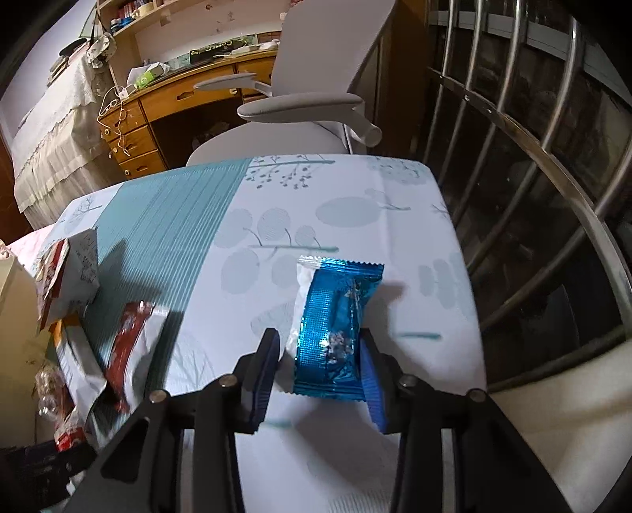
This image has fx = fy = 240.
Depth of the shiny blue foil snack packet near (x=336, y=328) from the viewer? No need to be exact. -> 108mm
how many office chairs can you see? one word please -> one
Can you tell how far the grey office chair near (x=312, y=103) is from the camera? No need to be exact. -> 320mm
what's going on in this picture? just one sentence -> a black gripper is reaching toward a shiny blue and white packet on a table with a leafy patterned cloth, with more packets on the left and a grey office chair and wooden desk behind.
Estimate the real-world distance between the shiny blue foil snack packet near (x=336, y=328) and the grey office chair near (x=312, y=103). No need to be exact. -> 366mm
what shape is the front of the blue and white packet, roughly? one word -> rectangular
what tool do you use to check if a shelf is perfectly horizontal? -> a spirit level
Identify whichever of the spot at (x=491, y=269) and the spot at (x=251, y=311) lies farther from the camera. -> the spot at (x=491, y=269)
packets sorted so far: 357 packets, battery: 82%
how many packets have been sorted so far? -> 357 packets
